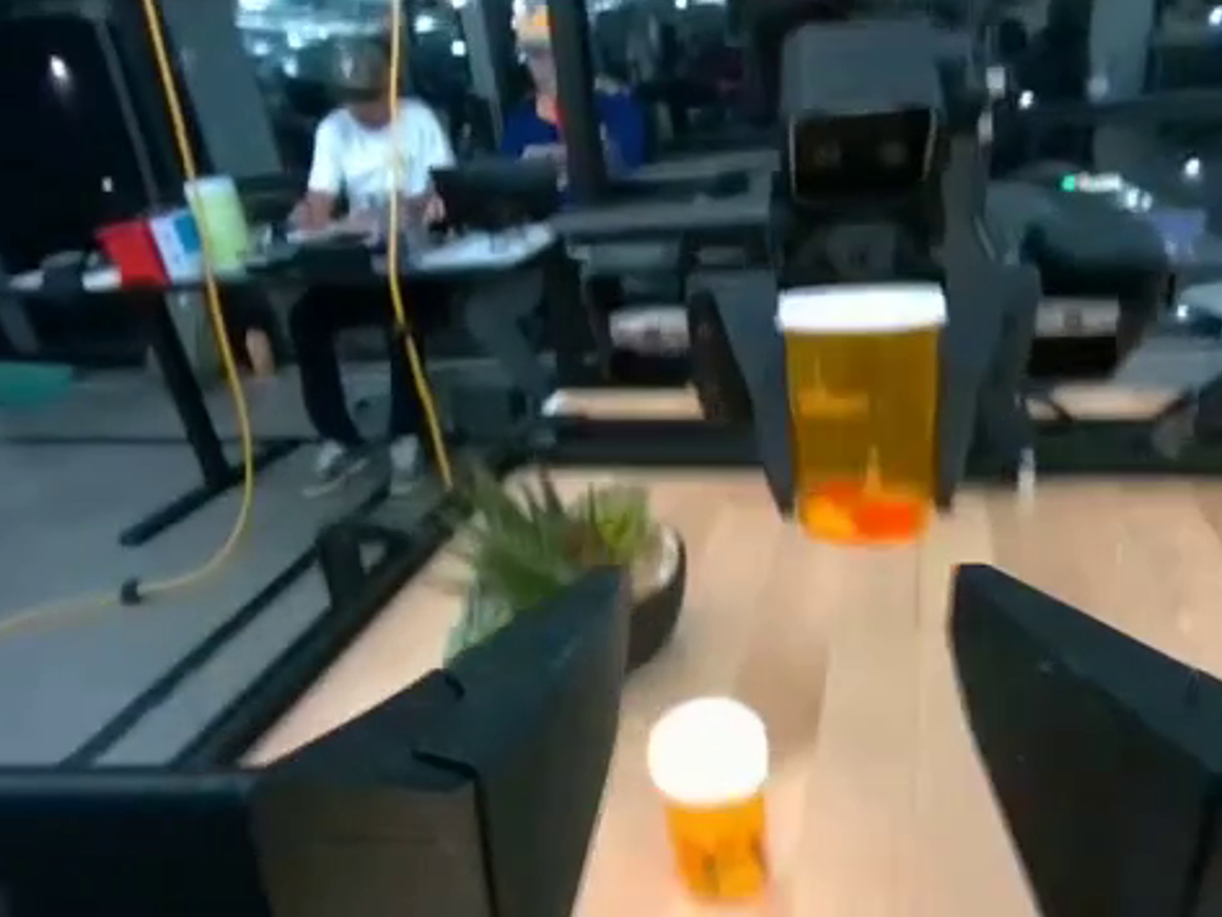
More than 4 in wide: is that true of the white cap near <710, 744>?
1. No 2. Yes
1. No
